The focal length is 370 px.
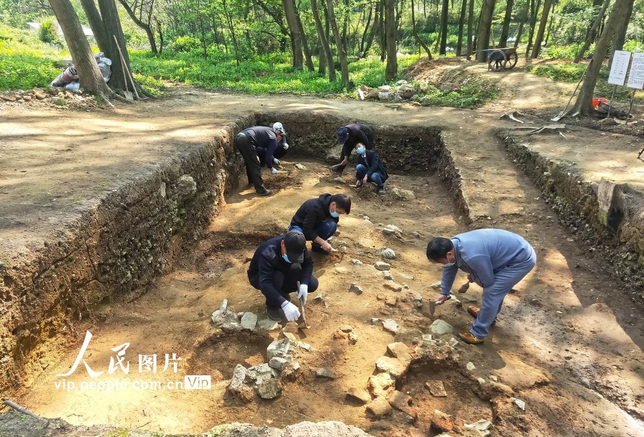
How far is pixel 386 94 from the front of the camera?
41.1ft

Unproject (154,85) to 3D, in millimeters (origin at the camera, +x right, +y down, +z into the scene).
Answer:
(-5780, -4578, 12711)

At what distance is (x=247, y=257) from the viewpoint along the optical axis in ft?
18.2

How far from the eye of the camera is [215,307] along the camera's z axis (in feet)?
13.3

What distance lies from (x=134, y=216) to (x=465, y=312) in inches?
155

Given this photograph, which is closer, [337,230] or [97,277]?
[97,277]

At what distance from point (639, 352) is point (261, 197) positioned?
6.01 metres

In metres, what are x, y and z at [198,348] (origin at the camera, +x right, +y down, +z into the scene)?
(-1.18, 1.24, 3.52)

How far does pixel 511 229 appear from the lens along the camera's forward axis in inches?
223

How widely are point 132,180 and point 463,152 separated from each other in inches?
262

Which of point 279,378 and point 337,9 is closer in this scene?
point 279,378

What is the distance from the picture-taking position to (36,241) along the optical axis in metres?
3.01

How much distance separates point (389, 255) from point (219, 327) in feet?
8.15

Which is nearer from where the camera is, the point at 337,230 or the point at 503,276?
the point at 503,276

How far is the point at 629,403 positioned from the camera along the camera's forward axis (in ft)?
10.3

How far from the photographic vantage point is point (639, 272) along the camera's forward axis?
13.8 feet

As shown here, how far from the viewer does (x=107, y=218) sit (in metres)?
3.85

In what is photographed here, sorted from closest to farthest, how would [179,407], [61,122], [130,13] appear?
[179,407]
[61,122]
[130,13]

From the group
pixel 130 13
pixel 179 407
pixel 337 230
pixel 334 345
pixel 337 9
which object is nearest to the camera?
pixel 179 407

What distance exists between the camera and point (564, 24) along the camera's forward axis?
67.9ft

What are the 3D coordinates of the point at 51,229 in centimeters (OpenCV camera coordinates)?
(-235, 10, 321)

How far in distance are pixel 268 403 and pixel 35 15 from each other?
4048 cm

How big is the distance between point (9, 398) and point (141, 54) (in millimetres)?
25072
